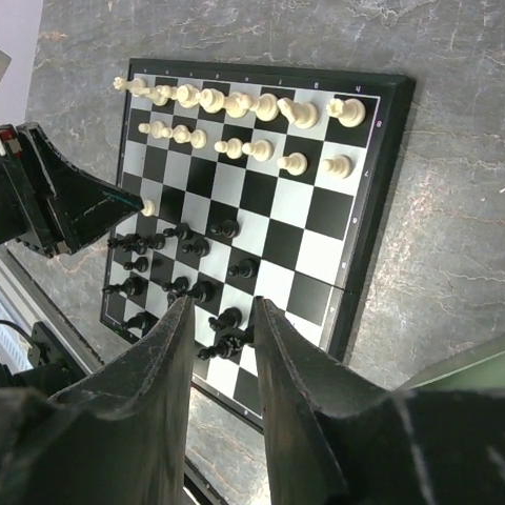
If the gripper pulled the tiny cream-white pawn located at (295, 163) sideways toward itself, which way would the tiny cream-white pawn located at (295, 163) slide, right or left, from the camera's view?
Answer:
left
If arms enter from the left and right edges of the photo and the nearer arm always does the grasp, should the left arm take the white pawn located at (335, 165)?
Answer:
no
